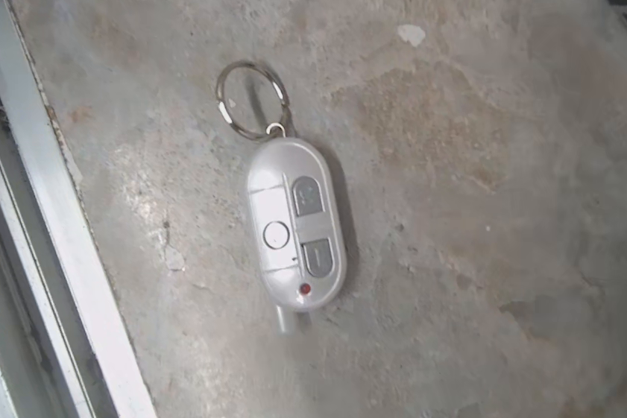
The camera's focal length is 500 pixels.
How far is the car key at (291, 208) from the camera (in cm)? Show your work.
Physical span ≈ 8.4 cm
Opposite edges: (255, 63), (316, 308)
Span in the image = √((316 - 255)² + (308 - 63)²) = 252 px
Distance = focal length × physical span / span in the image = 500 × 8.4 / 252 = 16.7 cm
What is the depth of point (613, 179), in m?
0.18
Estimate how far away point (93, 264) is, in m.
0.18
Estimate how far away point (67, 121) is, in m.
0.18
